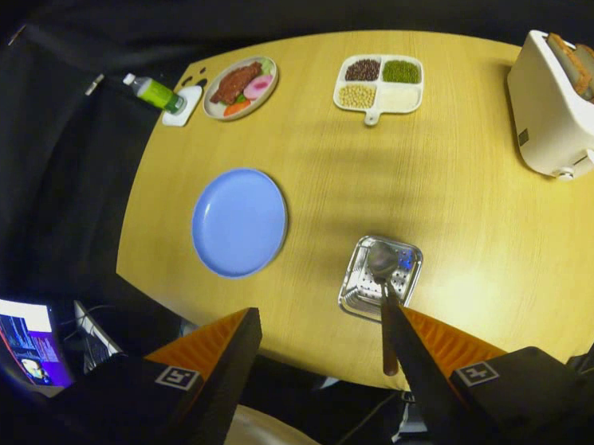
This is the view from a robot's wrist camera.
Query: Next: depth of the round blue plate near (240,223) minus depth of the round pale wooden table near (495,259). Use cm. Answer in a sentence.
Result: In this image, the round blue plate near (240,223) is behind the round pale wooden table near (495,259) by roughly 17.9 centimetres.
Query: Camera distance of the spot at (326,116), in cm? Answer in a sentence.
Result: The estimated depth of the spot at (326,116) from the camera is 42.6 centimetres.
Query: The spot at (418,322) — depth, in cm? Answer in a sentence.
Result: In this image, the depth of the spot at (418,322) is roughly 11.8 centimetres.
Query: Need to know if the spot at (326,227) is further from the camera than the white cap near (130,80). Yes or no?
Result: no
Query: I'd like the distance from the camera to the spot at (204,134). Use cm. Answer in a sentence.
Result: The camera's distance to the spot at (204,134) comes out to 55.3 centimetres.
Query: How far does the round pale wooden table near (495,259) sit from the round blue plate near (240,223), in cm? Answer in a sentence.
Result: The Euclidean distance from the round blue plate near (240,223) to the round pale wooden table near (495,259) measures 41.0 centimetres.
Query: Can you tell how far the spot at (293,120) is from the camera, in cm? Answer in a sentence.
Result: The distance from the camera to the spot at (293,120) is 45.5 centimetres.
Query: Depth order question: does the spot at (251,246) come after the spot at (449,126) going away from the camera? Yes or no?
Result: yes
